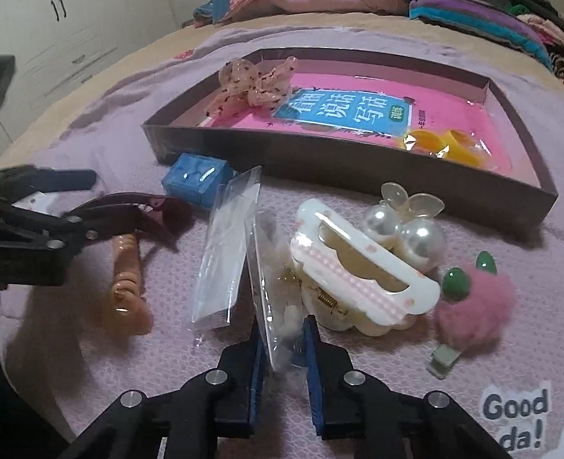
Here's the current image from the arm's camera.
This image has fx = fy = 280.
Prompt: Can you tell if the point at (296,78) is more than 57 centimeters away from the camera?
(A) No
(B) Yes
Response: A

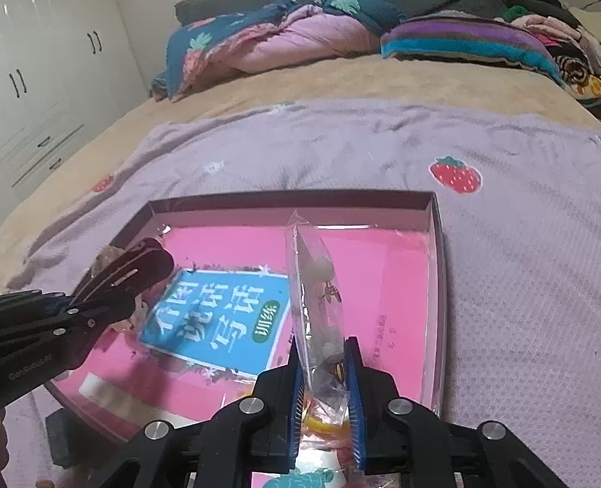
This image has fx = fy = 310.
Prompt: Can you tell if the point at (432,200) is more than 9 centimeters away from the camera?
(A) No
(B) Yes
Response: B

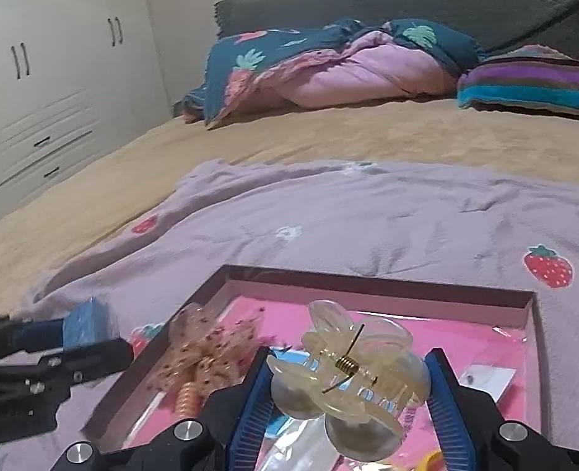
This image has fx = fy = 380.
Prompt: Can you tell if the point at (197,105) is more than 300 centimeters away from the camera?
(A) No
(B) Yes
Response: A

